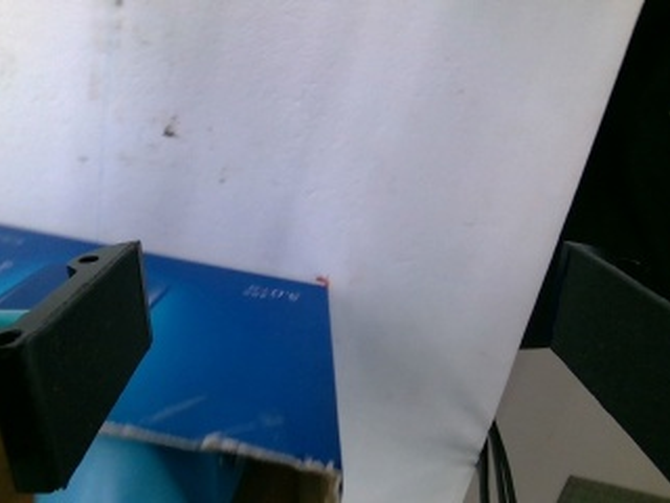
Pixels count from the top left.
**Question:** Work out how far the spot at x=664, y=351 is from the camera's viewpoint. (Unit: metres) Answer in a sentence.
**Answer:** The spot at x=664, y=351 appears at a camera distance of 0.075 m.

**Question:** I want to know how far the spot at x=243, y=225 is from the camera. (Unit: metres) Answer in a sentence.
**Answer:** Seen from the camera, the spot at x=243, y=225 lies at a depth of 0.289 m.

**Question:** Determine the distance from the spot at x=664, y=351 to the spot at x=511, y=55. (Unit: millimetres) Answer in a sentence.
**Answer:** As the crow flies, the spot at x=664, y=351 to the spot at x=511, y=55 is 241 mm.

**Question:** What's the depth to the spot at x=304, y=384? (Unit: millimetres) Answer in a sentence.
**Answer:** Measured from the camera, the spot at x=304, y=384 is 188 mm away.

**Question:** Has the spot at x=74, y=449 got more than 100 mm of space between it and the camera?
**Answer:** nope

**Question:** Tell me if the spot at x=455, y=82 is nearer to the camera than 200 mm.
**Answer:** nope

